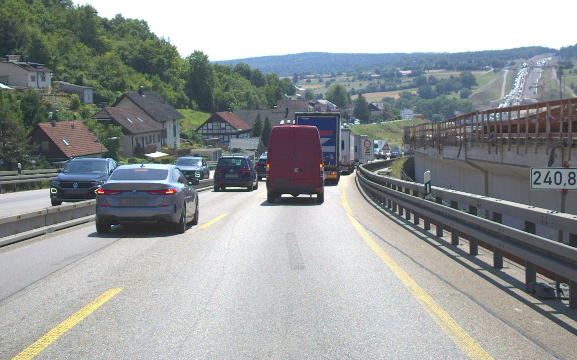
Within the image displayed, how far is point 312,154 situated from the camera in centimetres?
3400

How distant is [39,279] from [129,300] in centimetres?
240

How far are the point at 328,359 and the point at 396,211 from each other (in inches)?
874

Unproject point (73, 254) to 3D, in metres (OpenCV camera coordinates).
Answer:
(-3.40, 1.25, 16.41)

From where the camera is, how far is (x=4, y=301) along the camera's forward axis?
11.0 m

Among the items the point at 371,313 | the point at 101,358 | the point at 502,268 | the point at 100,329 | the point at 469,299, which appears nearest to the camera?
the point at 101,358

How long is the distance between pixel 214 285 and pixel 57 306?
92.1 inches

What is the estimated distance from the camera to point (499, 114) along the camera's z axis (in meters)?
45.5

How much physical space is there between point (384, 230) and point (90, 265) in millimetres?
8833

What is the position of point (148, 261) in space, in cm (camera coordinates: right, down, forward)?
(-206, 126, 1531)

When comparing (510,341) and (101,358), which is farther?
(510,341)

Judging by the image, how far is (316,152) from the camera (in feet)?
112

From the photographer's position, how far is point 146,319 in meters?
9.81

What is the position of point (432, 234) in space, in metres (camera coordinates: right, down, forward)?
(3.00, 1.19, 21.21)

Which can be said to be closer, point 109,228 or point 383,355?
point 383,355

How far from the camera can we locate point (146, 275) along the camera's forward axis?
13.4m

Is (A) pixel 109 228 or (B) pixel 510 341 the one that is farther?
(A) pixel 109 228

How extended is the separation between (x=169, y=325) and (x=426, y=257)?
7353mm

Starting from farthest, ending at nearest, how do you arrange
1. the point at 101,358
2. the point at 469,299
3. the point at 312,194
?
the point at 312,194 → the point at 469,299 → the point at 101,358

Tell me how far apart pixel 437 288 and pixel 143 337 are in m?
4.58

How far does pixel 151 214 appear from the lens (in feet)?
64.9

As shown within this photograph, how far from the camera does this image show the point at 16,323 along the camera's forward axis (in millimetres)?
9630

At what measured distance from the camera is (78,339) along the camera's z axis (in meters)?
8.74
